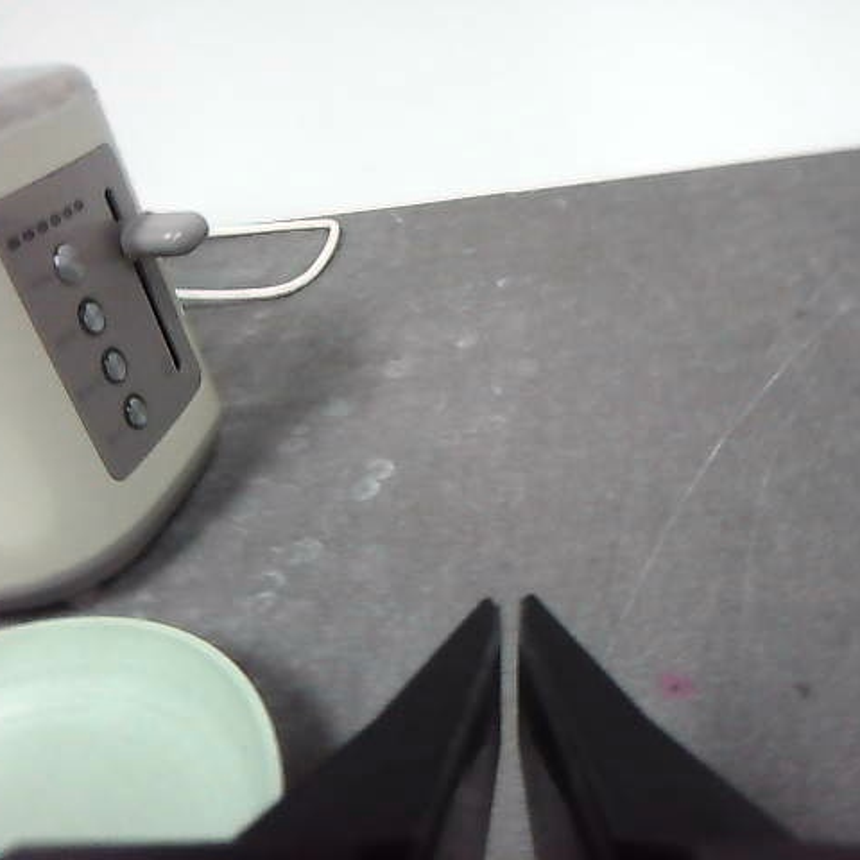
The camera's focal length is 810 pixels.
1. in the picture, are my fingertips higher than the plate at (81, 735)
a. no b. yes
b
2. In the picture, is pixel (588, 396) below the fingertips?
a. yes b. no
b
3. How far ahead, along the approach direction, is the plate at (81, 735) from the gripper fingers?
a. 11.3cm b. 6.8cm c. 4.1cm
a
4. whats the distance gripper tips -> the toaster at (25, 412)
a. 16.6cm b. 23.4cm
b
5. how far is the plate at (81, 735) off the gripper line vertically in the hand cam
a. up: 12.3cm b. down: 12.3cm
b
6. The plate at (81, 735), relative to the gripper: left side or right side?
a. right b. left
b
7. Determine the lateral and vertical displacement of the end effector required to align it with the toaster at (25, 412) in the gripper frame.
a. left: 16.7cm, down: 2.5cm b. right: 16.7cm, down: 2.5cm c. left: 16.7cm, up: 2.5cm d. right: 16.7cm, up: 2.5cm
a
